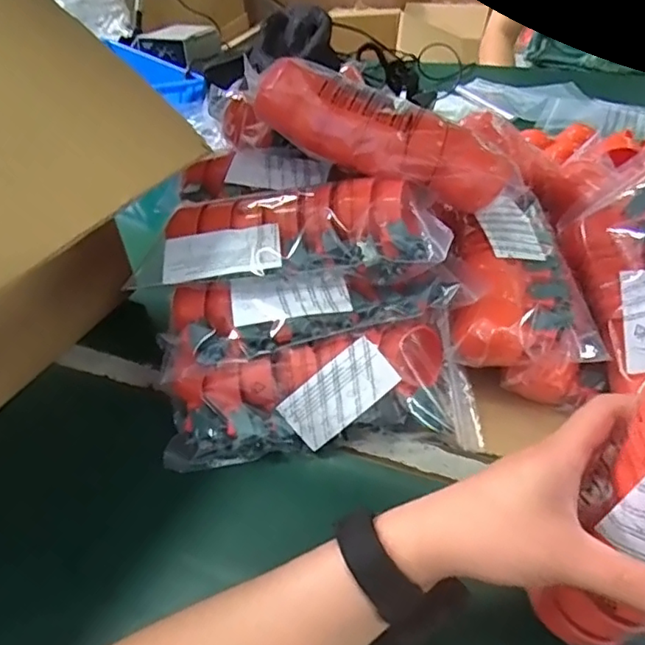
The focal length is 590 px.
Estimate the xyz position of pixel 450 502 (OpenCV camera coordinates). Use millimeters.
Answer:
(71, 99, 324)

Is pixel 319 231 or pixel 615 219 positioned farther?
pixel 615 219

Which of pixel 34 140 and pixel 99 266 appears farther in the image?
pixel 99 266

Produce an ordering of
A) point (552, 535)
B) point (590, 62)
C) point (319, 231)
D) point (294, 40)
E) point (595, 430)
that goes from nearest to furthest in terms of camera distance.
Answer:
point (552, 535)
point (595, 430)
point (319, 231)
point (294, 40)
point (590, 62)

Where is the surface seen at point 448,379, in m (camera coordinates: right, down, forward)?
(0.113, 0.051, 0.528)

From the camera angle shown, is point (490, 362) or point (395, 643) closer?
point (395, 643)

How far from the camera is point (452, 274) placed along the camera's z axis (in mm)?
530

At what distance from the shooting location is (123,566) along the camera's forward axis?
485 mm

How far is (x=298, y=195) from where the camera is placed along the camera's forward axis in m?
0.517

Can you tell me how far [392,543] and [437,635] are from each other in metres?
0.076

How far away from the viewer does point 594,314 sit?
53.3 cm

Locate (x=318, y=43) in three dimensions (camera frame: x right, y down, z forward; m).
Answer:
(-0.006, -0.422, 0.887)

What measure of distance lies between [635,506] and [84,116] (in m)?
0.516

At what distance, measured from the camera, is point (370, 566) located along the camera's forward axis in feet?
1.097

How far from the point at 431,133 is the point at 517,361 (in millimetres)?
210

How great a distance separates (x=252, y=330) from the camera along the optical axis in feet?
1.602

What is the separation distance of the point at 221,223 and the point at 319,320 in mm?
125

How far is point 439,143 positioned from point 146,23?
0.989m

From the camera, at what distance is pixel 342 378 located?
0.495m

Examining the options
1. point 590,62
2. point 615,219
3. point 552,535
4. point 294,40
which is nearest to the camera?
point 552,535

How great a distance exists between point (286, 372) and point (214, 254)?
0.382 feet

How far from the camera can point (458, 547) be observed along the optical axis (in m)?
0.306

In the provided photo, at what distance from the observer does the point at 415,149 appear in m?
0.505
